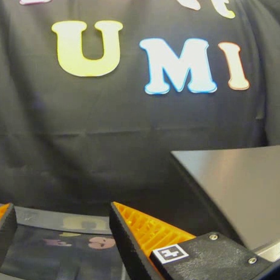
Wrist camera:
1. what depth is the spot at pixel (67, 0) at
701 mm
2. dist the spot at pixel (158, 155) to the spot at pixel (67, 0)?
965 mm
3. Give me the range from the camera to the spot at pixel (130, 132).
871 mm
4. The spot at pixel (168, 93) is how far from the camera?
886 mm
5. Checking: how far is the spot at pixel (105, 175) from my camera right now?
860 mm
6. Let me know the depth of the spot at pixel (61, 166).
801 mm
